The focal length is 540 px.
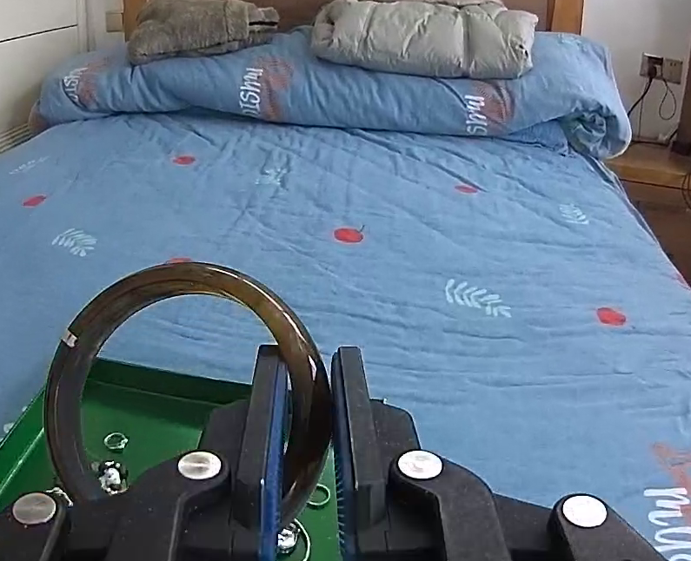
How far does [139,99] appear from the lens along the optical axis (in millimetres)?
1258

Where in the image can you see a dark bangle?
(88, 342)

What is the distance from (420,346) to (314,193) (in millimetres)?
420

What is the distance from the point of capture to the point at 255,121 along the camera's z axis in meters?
1.295

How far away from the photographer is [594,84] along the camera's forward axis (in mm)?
1188

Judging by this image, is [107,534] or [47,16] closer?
[107,534]

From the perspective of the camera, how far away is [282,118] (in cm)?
124.2

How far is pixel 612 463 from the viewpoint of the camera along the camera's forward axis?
1.381 feet

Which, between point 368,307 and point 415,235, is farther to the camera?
point 415,235

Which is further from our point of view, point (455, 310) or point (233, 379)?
point (455, 310)

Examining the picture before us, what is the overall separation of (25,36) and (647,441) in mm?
1899

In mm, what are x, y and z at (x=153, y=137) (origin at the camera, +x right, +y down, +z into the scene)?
(-447, -328, 1158)

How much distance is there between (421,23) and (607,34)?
80.7 cm

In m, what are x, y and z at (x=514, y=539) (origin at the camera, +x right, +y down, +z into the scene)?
(0.025, 0.038, 0.069)

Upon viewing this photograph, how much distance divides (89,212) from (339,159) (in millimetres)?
498

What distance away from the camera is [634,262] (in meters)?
0.776

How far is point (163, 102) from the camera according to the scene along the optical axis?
4.148 feet

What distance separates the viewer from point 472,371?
0.540m
